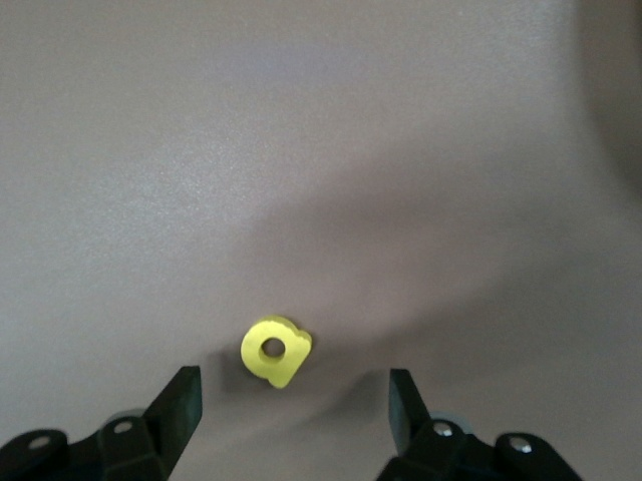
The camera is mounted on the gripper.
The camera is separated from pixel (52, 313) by seventeen centimetres.
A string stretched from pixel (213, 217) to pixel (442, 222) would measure nine centimetres.
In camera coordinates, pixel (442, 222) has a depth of fifteen centimetres.
